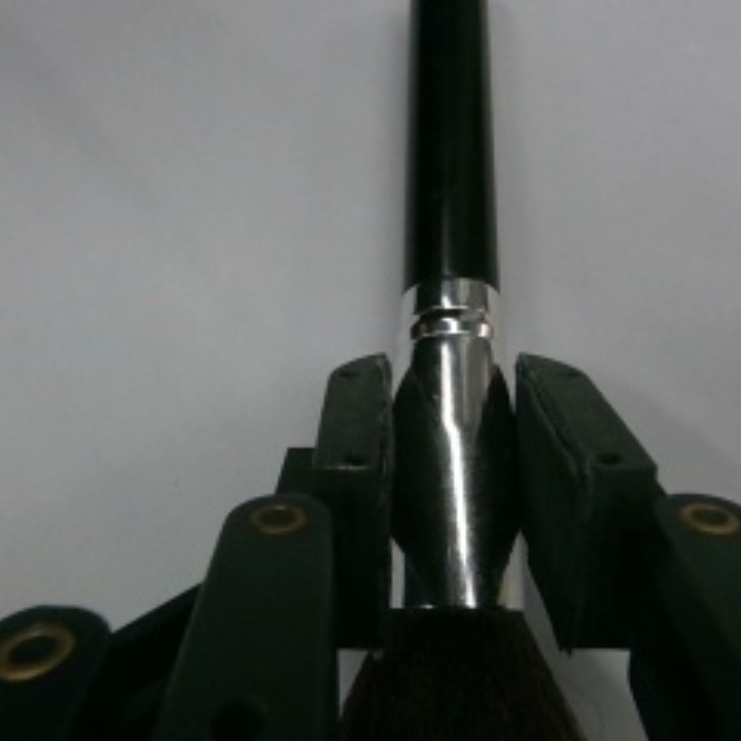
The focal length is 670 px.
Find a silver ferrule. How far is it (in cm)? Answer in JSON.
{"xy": [452, 501], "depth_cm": 8.2}
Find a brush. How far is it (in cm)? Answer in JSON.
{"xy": [455, 683], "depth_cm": 7.1}
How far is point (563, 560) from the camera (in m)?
0.075
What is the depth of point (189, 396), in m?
0.122
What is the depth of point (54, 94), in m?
0.149
